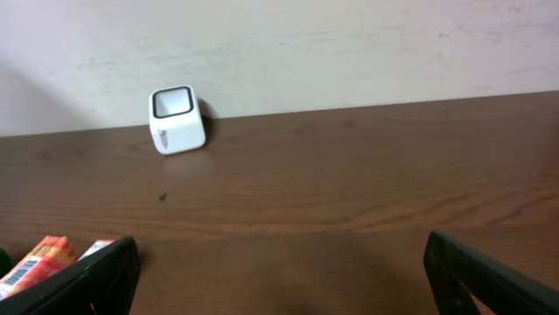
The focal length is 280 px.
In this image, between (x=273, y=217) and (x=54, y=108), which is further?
(x=54, y=108)

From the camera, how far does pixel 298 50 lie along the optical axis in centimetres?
54.0

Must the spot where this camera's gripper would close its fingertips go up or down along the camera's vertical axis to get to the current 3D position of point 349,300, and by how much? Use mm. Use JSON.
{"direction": "down", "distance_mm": 90}

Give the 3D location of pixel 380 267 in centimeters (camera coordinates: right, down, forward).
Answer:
(9.8, 10.5, 26.7)

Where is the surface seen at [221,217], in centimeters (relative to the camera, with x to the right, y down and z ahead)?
(-6.9, 7.5, 35.0)

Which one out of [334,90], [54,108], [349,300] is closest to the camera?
[349,300]

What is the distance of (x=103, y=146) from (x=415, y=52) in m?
0.635

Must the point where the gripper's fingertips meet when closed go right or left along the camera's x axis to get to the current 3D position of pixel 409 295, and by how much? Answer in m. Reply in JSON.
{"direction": "right", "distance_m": 0.113}

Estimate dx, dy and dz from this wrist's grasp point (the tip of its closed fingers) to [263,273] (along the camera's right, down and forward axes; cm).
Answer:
(-1.3, 7.9, 18.1)

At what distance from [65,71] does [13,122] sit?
0.213 m

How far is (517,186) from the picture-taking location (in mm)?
338

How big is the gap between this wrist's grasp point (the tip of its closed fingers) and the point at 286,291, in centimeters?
18.5

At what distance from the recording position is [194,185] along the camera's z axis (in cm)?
41.4

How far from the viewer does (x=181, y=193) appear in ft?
1.320

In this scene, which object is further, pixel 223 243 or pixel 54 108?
pixel 54 108

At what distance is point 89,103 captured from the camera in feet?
2.036

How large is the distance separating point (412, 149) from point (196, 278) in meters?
0.353

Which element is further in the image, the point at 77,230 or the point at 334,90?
the point at 334,90

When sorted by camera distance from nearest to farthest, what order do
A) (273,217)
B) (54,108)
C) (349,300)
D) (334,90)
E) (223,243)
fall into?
(349,300)
(223,243)
(273,217)
(334,90)
(54,108)

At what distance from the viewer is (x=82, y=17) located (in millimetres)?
528

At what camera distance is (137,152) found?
524mm

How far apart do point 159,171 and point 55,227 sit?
0.152m

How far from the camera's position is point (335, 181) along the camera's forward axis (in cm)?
38.7

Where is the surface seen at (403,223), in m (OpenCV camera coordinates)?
(0.139, 0.074, 0.310)

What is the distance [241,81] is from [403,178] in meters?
0.362

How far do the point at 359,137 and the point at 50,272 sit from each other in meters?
0.435

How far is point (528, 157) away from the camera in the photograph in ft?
1.265
